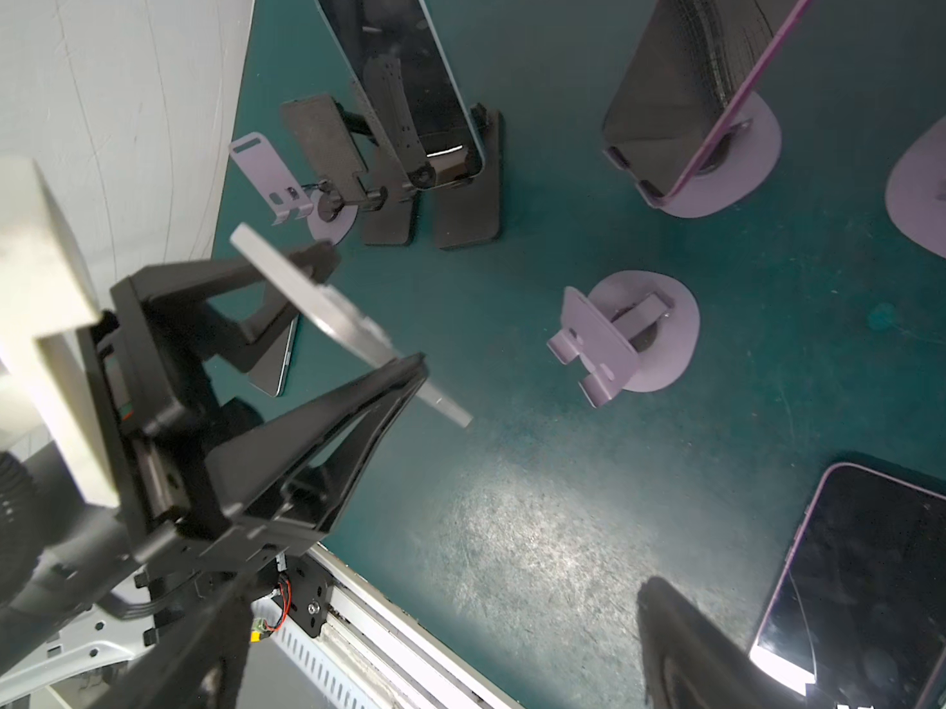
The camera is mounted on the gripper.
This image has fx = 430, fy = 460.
Query: Which way does the purple-edged phone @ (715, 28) travel if it's shoved inward, toward the photo's middle, left or right?
Result: left
Query: Gust hitting the purple-edged phone on its outward-facing side: would it move right or left in the photo?
Result: left
